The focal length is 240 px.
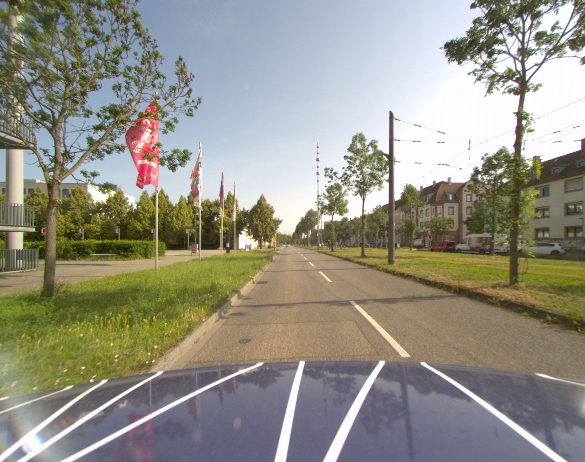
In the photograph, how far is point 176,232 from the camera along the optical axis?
4480 centimetres

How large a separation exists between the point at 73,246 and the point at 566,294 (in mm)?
27241

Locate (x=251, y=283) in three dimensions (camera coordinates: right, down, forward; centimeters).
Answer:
(-154, 200, 902)

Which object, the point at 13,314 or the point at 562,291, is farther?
the point at 562,291

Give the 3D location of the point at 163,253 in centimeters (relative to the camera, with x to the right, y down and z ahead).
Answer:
(-1241, 218, 2331)

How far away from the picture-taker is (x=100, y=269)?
14152mm

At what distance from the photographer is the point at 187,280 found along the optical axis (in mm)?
9263

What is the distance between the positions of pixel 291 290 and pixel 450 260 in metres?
16.0

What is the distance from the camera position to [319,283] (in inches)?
371

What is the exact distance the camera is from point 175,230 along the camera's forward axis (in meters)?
43.9

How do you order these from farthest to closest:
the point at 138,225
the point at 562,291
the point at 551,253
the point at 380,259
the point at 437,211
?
the point at 437,211
the point at 138,225
the point at 551,253
the point at 380,259
the point at 562,291

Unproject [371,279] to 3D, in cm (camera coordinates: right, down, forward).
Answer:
(353, 214, 1023)

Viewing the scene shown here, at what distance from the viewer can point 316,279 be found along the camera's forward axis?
10536 mm

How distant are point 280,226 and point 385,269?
135ft

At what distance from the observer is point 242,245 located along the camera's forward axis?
63.1 m

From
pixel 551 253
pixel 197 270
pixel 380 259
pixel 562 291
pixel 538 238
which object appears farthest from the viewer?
pixel 538 238

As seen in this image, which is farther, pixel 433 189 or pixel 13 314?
pixel 433 189

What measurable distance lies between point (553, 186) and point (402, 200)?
22.0m

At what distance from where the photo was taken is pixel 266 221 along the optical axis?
47515 mm

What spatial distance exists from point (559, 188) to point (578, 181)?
7.09ft

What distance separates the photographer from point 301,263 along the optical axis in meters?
19.1

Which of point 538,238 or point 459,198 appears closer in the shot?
point 538,238

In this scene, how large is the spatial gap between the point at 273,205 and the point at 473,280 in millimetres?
45045
